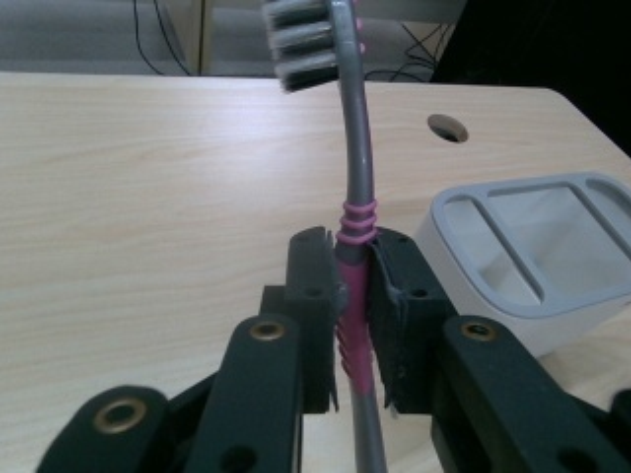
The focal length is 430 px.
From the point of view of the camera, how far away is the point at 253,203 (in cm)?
33.1

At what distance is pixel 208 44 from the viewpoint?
4.855 ft

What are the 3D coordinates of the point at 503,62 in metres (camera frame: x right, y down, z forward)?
(0.591, -0.549, 1.351)

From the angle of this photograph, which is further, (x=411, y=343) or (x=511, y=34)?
(x=511, y=34)

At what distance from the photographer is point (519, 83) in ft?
4.316

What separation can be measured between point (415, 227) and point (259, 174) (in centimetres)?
13.8

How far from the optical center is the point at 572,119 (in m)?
0.563

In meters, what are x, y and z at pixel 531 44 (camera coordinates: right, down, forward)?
(0.628, -0.560, 1.249)

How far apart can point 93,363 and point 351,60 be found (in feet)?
0.724

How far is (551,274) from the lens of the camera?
0.308 m

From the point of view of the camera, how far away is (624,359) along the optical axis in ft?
1.083

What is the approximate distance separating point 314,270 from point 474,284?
0.396 feet

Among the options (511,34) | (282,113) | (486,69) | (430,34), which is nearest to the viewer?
(282,113)

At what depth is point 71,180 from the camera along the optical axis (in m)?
0.302

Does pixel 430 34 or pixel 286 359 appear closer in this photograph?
pixel 286 359

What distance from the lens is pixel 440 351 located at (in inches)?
2.94

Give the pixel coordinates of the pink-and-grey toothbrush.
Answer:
[353, 237]

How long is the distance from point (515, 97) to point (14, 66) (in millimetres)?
1440
